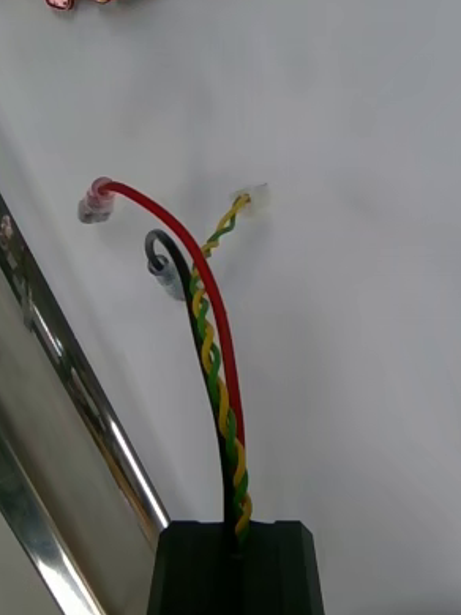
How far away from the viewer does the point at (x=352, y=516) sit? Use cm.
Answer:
~18.5 centimeters.
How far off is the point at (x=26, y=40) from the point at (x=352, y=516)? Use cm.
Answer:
~15.6 centimeters.
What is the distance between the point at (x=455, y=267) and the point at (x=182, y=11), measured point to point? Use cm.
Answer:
~9.0 centimeters.
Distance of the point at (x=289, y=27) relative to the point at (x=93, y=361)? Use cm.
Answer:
~10.4 centimeters.
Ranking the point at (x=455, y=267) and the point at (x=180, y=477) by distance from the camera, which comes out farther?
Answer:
The point at (x=180, y=477).
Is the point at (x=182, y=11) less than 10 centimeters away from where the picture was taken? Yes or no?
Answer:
No.
